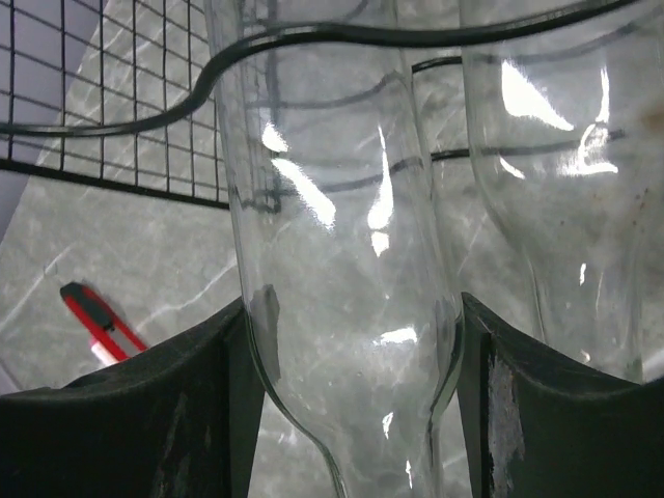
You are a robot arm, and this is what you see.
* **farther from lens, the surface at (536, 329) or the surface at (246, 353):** surface at (536, 329)
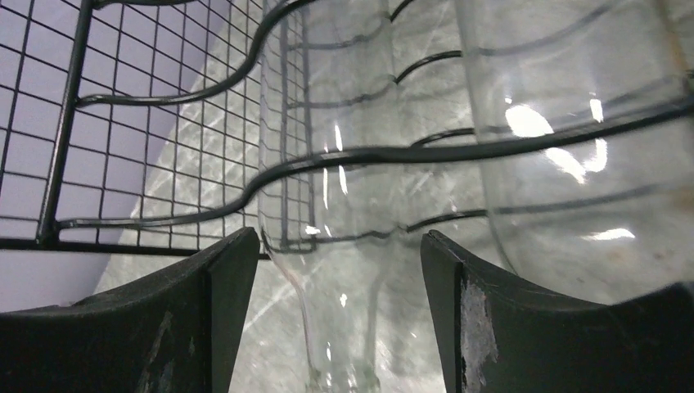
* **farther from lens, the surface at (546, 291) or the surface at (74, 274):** surface at (74, 274)
